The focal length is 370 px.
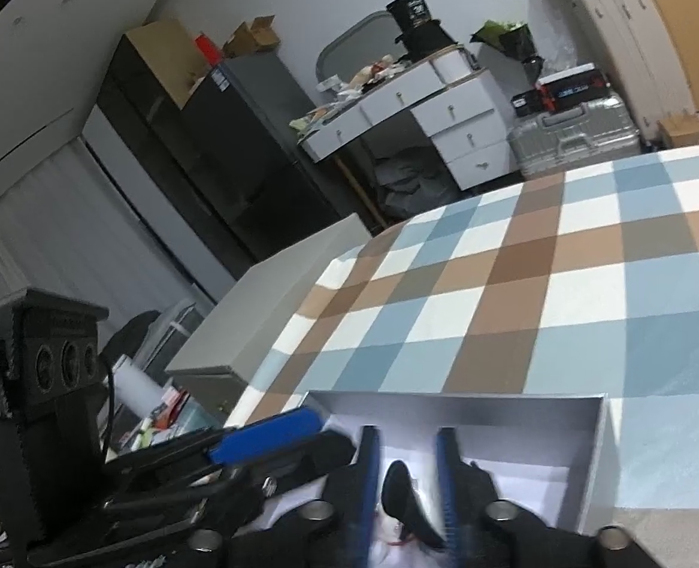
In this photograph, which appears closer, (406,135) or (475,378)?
(475,378)

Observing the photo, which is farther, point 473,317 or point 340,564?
point 473,317

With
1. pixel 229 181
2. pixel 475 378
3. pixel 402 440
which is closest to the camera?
pixel 402 440

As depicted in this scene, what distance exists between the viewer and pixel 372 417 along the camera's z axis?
206 mm

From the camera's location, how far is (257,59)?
1891mm

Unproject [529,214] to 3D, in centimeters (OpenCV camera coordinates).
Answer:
(19.6, -8.4, 37.2)

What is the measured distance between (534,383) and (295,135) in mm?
2028

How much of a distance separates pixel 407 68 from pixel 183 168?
5.661 ft

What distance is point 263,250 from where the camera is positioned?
8.449 ft

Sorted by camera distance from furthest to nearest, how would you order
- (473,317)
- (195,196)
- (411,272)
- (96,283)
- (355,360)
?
1. (96,283)
2. (195,196)
3. (411,272)
4. (355,360)
5. (473,317)

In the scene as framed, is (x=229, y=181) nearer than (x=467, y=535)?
No

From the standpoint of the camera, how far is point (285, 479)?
0.390ft

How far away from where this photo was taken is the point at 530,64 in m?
1.355

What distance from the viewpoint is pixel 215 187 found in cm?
238.5

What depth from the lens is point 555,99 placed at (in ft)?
3.341

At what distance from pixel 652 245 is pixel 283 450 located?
290 millimetres

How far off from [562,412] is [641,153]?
136.2cm

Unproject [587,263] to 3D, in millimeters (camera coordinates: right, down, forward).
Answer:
(187, -23, 251)

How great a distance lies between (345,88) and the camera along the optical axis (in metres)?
1.665

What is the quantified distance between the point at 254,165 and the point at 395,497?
7.085 ft

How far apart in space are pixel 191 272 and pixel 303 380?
306.5 centimetres

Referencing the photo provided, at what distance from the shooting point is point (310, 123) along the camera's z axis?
6.229 feet

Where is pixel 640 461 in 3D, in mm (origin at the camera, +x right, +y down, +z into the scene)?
(133, 78, 117)
